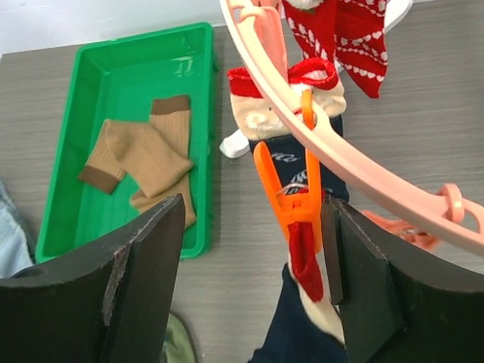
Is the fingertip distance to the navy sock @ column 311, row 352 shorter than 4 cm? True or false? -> False
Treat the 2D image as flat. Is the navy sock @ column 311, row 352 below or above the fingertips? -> Below
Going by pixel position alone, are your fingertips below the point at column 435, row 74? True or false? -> True
